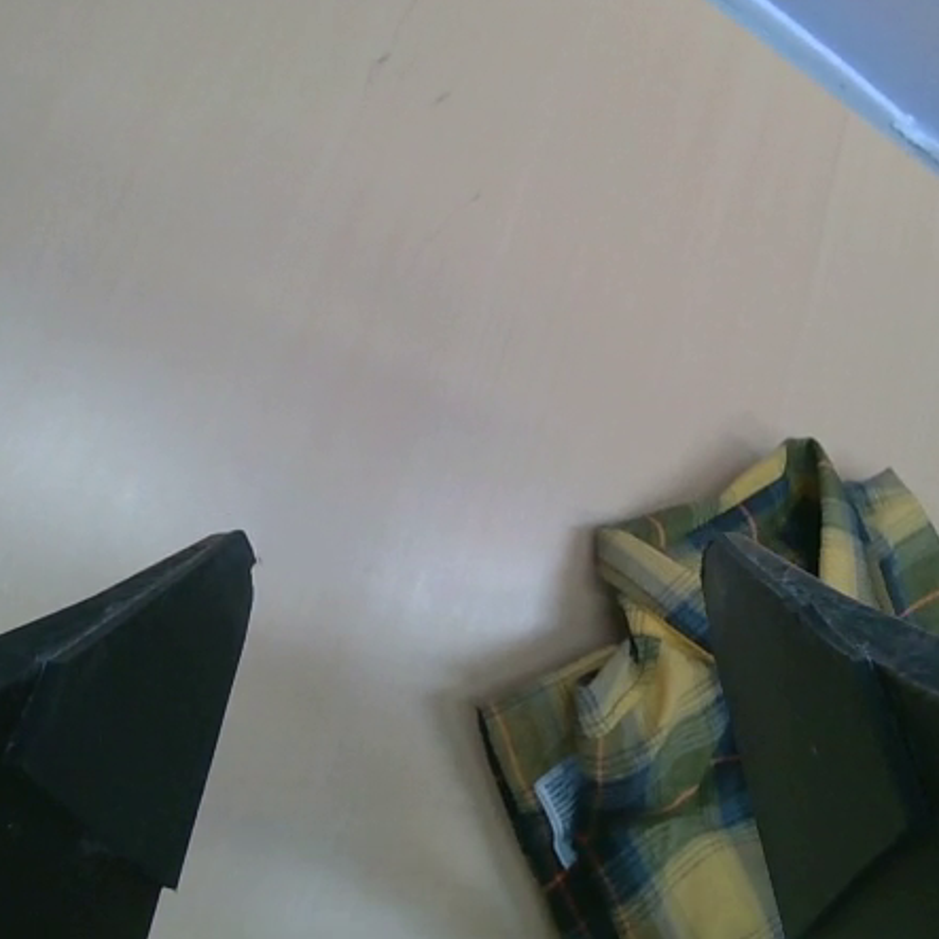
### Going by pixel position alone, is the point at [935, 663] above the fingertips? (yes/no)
no

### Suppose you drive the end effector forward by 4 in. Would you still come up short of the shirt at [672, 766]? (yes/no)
no

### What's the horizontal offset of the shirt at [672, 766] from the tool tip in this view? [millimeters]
right 87

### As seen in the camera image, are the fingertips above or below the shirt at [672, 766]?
above

